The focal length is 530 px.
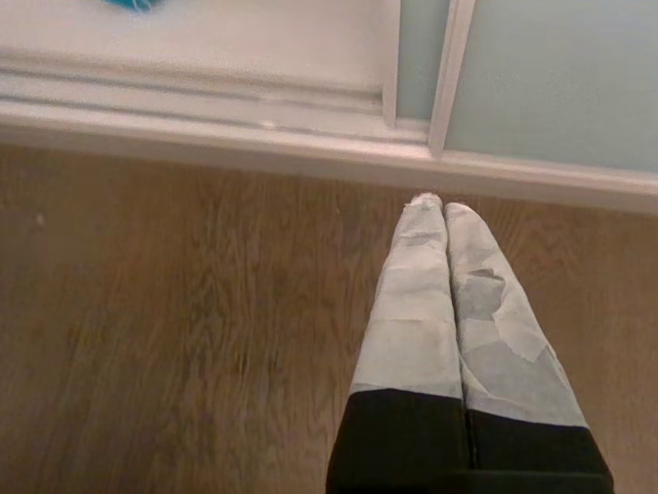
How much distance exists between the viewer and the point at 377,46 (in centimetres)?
70.8

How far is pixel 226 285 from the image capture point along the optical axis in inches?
27.52

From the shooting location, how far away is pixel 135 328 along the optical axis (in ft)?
2.264

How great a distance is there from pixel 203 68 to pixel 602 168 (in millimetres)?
534

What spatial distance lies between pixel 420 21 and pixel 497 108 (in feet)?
0.407

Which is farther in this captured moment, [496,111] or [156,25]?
[156,25]

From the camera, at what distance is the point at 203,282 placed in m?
0.703

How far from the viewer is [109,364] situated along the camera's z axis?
67.8 cm

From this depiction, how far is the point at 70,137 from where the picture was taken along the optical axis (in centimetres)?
76.1

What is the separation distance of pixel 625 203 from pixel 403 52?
14.89 inches

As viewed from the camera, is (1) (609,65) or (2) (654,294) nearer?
(1) (609,65)

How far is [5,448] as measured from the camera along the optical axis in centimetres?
65.6

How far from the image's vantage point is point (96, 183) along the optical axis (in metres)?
0.760

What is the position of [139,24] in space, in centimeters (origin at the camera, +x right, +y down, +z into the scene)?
(-25.7, -30.5, 75.0)

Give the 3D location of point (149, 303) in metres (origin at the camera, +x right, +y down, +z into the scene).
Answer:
(-0.227, 0.071, 0.700)

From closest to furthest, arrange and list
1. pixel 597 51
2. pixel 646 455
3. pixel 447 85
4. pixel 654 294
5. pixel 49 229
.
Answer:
pixel 597 51
pixel 447 85
pixel 646 455
pixel 654 294
pixel 49 229

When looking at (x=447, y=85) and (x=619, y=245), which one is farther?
(x=619, y=245)

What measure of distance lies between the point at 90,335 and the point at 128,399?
0.096m

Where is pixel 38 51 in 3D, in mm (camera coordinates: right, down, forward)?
(-388, -263, 750)

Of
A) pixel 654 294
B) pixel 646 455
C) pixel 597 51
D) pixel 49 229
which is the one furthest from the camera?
pixel 49 229

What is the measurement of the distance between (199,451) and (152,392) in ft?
0.303

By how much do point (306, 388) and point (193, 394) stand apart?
136 millimetres

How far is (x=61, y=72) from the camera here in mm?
743
